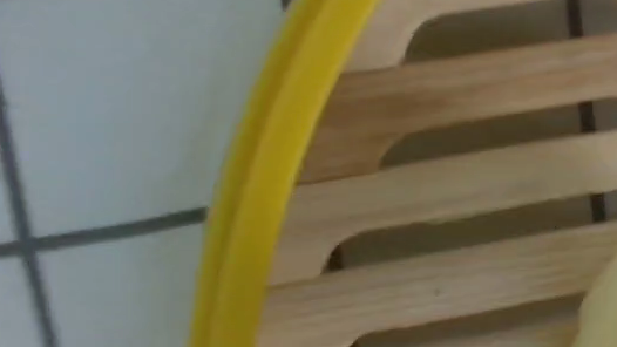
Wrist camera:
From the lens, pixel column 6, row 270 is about 19.4 centimetres away.
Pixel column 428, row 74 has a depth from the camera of 16.9 centimetres.
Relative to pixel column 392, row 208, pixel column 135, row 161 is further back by 2.6 centimetres.
